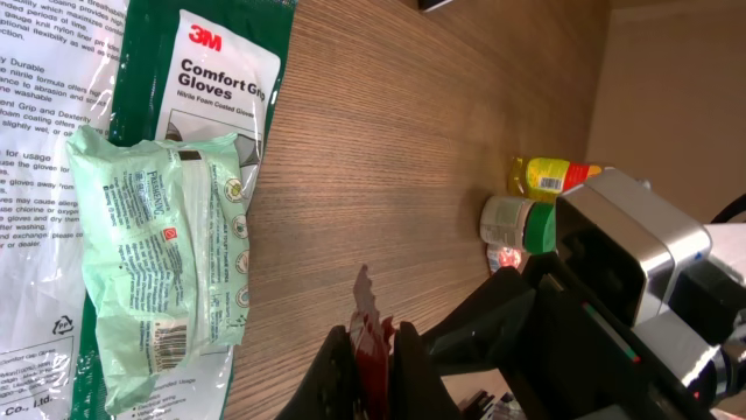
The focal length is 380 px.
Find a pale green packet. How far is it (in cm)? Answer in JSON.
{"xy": [156, 187], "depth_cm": 15.9}
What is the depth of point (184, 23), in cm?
17.5
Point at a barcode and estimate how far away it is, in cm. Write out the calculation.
Location: (169, 337)
Edge pixels: (170, 327), (170, 368)
Size in the image = 368 − 327 = 41 px
True size ≈ 1.8 cm
Distance from the camera = focal length × true size ÷ size in the image = 380 × 1.8 ÷ 41 = 16.7 cm
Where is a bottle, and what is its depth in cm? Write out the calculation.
Location: (516, 222)
Edge pixels: (514, 248), (525, 199)
Size in the image = √((525 − 514)² + (248 − 199)²) = 50 px
True size ≈ 6.1 cm
Distance from the camera = focal length × true size ÷ size in the image = 380 × 6.1 ÷ 50 = 46.4 cm
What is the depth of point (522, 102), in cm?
52.9
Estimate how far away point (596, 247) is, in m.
0.138
